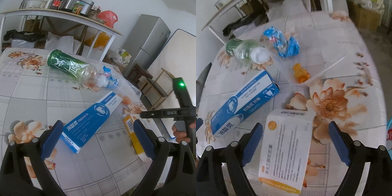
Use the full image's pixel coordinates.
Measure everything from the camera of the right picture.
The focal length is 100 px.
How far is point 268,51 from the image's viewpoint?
0.651 feet

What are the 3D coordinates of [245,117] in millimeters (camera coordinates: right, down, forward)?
(-103, 41, 190)

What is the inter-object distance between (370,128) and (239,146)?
7.13 inches

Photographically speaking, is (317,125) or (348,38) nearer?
(317,125)

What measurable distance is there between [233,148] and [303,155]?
0.088 meters

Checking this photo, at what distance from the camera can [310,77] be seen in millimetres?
188

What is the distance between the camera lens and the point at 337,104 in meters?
0.153

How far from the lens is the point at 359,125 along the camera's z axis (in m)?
0.130

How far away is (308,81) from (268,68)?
10.7cm

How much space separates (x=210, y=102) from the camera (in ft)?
0.886

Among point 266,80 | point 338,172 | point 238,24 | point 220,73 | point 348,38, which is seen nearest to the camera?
point 338,172

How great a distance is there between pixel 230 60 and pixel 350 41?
16.85 inches

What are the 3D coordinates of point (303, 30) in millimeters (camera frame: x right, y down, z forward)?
(29, -211, 255)

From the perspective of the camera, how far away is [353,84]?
0.508 feet

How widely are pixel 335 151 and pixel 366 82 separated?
13.4 cm

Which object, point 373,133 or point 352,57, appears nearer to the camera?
point 373,133

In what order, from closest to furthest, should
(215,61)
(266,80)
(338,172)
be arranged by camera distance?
1. (338,172)
2. (266,80)
3. (215,61)

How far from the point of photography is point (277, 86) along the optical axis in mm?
182

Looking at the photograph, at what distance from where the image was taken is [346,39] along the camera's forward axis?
196mm

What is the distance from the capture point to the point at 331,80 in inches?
6.75

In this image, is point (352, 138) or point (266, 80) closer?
point (352, 138)

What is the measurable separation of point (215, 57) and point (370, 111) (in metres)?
1.803

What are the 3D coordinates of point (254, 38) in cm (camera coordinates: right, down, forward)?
(-16.0, -23.7, 32.6)
